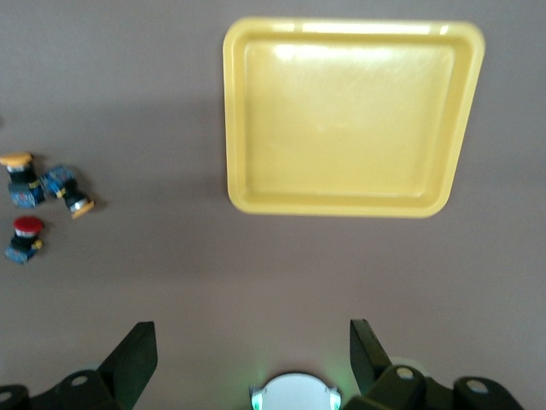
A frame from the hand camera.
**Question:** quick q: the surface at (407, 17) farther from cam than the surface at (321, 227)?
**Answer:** No.

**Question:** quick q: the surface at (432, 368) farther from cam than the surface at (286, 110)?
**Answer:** Yes.

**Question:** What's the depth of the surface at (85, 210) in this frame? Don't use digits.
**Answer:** Five hundred forty-three millimetres.

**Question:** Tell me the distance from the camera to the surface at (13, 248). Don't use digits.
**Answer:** Five hundred forty-one millimetres.

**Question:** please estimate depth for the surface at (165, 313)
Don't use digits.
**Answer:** Six hundred twenty-three millimetres.

